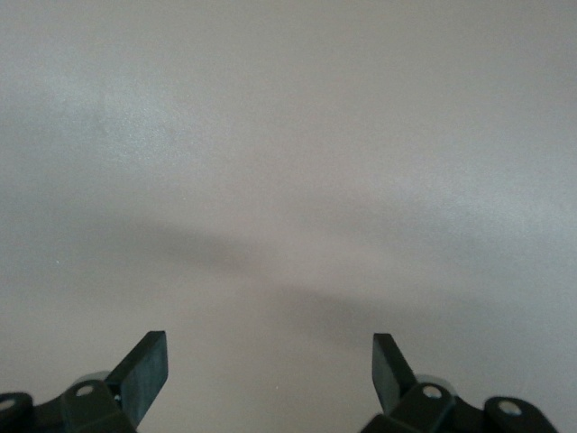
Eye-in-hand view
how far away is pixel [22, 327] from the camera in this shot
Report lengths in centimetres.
28.2 centimeters
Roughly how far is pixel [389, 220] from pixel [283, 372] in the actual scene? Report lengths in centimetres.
15.1 centimeters
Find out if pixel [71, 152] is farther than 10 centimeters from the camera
yes
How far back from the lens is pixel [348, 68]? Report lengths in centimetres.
25.6 centimeters
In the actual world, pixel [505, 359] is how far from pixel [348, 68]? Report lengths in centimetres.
26.5 centimeters
